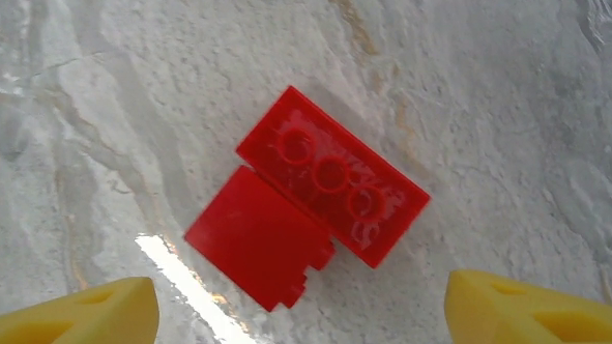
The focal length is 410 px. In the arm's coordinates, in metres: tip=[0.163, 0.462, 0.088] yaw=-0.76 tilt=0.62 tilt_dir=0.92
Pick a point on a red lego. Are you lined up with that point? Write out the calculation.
Red lego: at (321, 185)
Going straight down, the gripper lands at: (309, 270)
Error right in the picture ≈ 0.004 m
Error up in the picture ≈ 0.027 m
Picture right, in the arm's axes = (cos(yaw), sin(yaw)) = (cos(-0.76), sin(-0.76)) = (0.725, -0.689)
Picture up, in the arm's axes = (-sin(yaw), cos(yaw)) = (0.689, 0.725)
Move = error right × picture right + error up × picture up = 0.004 × (0.725, -0.689) + 0.027 × (0.689, 0.725) = (0.022, 0.017) m
Target = tip + move = (0.163, 0.462) + (0.022, 0.017) = (0.185, 0.479) m
Distance to move = √(0.022² + 0.017²) = 0.028 m
Lined up (within 0.02 m)? 0.028 ≥ 0.02, so no
